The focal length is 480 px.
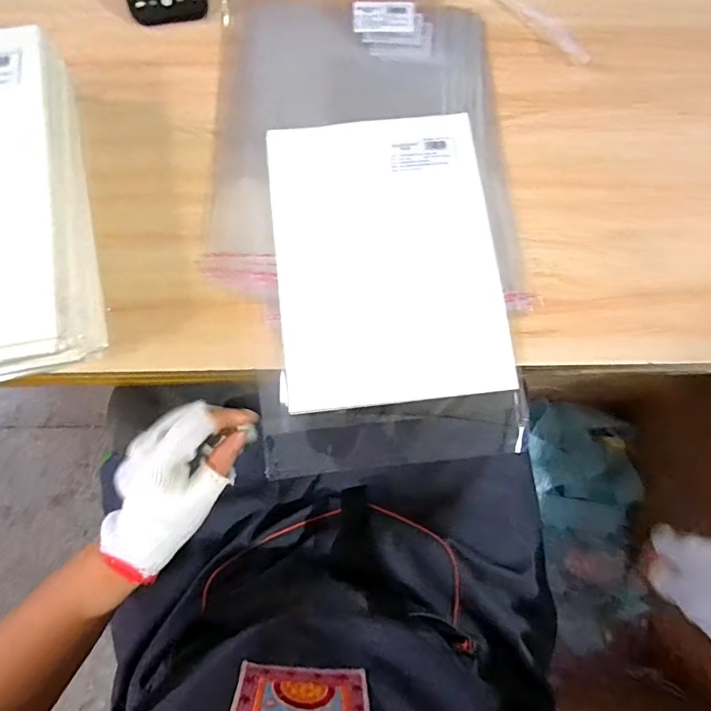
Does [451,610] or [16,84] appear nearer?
[16,84]

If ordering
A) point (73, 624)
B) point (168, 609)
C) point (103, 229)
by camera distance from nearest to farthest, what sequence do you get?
point (73, 624) → point (103, 229) → point (168, 609)

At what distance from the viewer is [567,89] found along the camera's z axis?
469mm

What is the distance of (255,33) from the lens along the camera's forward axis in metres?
0.469

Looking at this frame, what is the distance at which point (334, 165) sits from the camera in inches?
16.82

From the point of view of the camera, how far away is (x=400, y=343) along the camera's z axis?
410mm

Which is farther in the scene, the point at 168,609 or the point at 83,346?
the point at 168,609

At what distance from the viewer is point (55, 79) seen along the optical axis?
0.387m

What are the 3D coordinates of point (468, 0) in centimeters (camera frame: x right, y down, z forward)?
(11.4, -35.7, 47.9)

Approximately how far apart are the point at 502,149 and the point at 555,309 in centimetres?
15.9

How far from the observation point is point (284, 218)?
1.366 ft

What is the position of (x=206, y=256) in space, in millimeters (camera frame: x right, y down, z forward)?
(-131, -87, 418)

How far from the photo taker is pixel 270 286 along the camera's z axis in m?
0.410

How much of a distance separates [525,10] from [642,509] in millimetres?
981

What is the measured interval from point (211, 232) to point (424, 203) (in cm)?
19.2

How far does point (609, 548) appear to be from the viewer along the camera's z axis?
1.019 metres

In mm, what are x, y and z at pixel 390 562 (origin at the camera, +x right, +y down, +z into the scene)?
(35, 208, 477)

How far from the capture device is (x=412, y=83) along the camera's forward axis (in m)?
0.458

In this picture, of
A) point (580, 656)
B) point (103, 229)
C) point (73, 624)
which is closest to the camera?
point (73, 624)

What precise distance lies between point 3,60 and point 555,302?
0.481 meters

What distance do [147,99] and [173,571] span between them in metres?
0.468

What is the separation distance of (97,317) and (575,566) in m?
1.056

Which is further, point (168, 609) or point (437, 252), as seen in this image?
point (168, 609)
